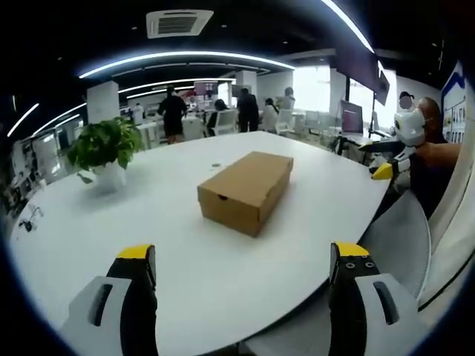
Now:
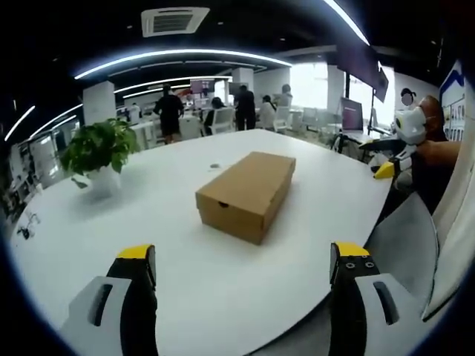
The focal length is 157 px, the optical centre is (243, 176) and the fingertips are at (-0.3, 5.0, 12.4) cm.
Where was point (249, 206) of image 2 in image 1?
[246, 199]
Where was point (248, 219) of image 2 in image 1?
[245, 212]
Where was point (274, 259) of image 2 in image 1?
[270, 251]
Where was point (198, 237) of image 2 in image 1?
[199, 230]
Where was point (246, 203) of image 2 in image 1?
[244, 197]
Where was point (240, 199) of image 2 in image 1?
[238, 194]
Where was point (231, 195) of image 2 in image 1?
[231, 190]
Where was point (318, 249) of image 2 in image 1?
[313, 242]
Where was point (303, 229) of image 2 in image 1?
[299, 224]
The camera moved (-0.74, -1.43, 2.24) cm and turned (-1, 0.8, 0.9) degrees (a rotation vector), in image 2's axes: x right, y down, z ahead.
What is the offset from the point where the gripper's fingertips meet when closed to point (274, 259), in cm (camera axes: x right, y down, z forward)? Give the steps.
Same point in image 1: (270, 251)
Lens distortion: too large to triangulate
Depth by eye ≈ 27.0 cm
Right of the camera ≈ 6.1 cm
Down from the camera ≈ 16.2 cm
From the fingertips = (right, down, depth) - fingertips = (6.1, 16.2, 27.0) - (-0.3, 5.0, 12.4) = (6.4, 11.2, 14.6) cm
Would closing now pinch that exact spot? no
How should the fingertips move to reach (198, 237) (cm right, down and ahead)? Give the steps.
Same point in image 1: (199, 230)
Lens distortion: small
Without the rotation = (199, 230) rotated by (1, -0.8, -0.9) degrees = (198, 228)
Disparity in y = 228 - 237 = -9 px, too small to triangulate
Depth by eye ≈ 32.3 cm
Right of the camera ≈ -10.1 cm
Down from the camera ≈ 13.7 cm
From the fingertips = (right, down, depth) - fingertips = (-10.1, 13.7, 32.3) - (-0.3, 5.0, 12.4) = (-9.8, 8.7, 19.9) cm
Would closing now pinch that exact spot? no
